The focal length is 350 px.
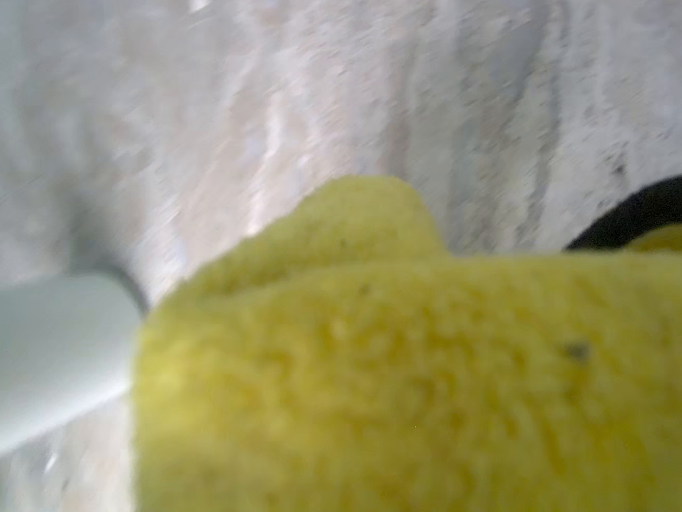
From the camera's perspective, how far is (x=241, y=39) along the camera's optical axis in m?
0.160

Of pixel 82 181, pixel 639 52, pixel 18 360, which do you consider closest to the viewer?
pixel 639 52

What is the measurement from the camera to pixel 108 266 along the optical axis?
8.04 inches

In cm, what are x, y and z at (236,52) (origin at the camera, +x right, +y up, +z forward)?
(-4.6, 8.5, 16.1)

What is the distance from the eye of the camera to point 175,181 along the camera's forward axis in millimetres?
181

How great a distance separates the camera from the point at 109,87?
0.190 meters

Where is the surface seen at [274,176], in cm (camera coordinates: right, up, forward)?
(-2.9, 3.4, 16.1)

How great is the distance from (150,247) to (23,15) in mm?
140

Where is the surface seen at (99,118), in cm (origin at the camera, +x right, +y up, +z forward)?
(-12.5, 6.7, 19.5)

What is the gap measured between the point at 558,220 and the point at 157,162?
0.184 m

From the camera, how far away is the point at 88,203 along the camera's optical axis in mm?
204

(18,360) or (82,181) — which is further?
(82,181)

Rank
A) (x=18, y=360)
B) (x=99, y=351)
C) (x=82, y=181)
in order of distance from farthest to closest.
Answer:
1. (x=82, y=181)
2. (x=99, y=351)
3. (x=18, y=360)

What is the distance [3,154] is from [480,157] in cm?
26.7

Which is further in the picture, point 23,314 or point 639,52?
point 23,314

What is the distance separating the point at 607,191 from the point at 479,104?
0.176 feet

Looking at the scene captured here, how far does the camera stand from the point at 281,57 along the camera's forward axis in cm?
15.4

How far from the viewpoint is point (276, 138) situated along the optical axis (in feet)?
0.522

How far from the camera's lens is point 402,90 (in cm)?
13.7

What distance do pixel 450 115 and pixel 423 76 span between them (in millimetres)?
18

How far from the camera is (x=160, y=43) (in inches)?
6.91

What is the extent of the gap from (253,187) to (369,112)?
0.062 m
